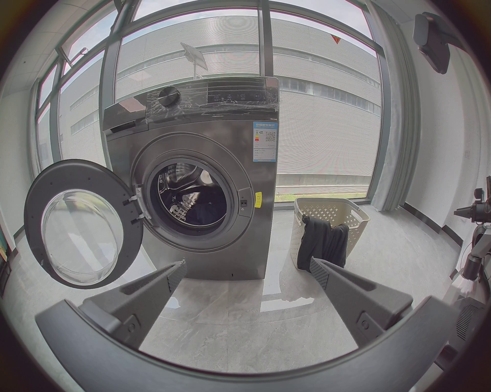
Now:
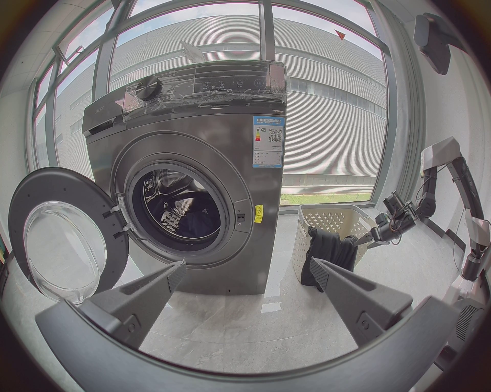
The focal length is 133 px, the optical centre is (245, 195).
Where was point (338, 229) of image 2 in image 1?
[331, 220]
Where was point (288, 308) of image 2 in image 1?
[286, 293]
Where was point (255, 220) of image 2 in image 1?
[255, 205]
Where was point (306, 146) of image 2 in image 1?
[302, 145]
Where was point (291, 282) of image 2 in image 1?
[289, 269]
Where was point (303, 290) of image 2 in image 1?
[300, 276]
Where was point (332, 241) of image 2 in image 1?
[323, 228]
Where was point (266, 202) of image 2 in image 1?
[264, 192]
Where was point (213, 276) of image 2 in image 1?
[218, 260]
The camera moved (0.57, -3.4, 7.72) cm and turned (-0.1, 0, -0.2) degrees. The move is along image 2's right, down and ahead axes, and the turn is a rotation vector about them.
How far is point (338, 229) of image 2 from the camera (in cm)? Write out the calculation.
Match in image 1: (331, 220)
Lens distortion: too large to triangulate
Estimated depth ≈ 68.8 cm
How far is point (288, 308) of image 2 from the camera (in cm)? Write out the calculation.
Match in image 1: (286, 293)
Lens distortion: too large to triangulate
Estimated depth ≈ 46.9 cm
